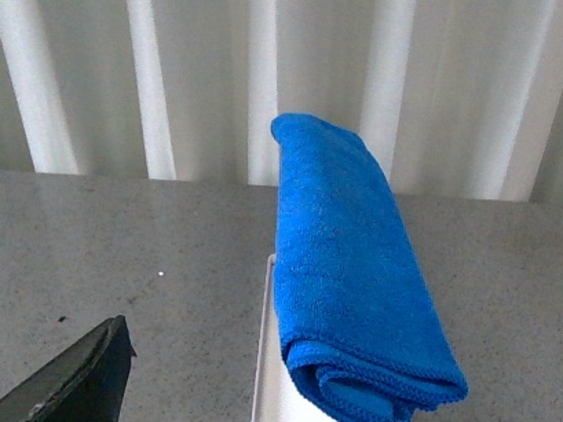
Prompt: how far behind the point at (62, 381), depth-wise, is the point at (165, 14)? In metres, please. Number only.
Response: 0.568

